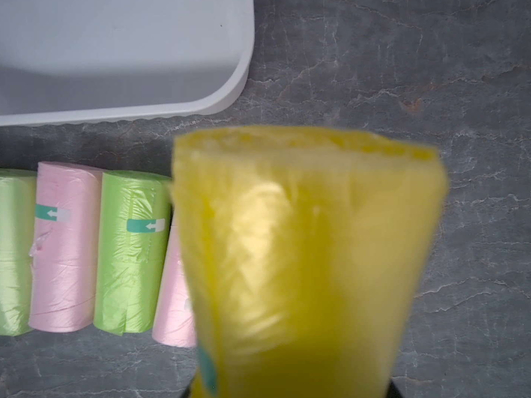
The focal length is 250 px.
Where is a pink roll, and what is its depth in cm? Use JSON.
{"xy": [64, 250], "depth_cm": 19.9}
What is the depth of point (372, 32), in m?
0.228
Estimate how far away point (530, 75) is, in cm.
23.9
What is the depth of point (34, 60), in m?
0.220
